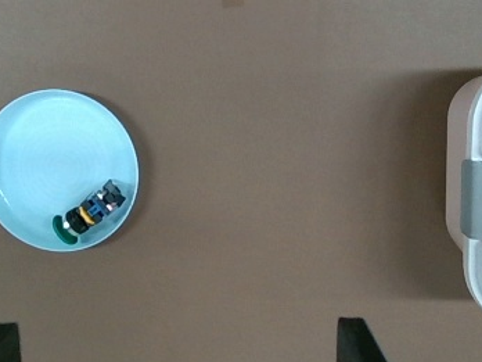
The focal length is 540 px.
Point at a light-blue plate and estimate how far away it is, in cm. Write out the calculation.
Location: (53, 146)
Opposite edges: (58, 90), (58, 251)
Size in pixels = 251 − 90 = 161 px
Real size ≈ 18.1 cm
Depth = focal length × real size ÷ size in pixels = 540 × 18.1 ÷ 161 = 60.7 cm
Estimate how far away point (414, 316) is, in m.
0.605
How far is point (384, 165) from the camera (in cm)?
58.9
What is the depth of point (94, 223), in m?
0.581
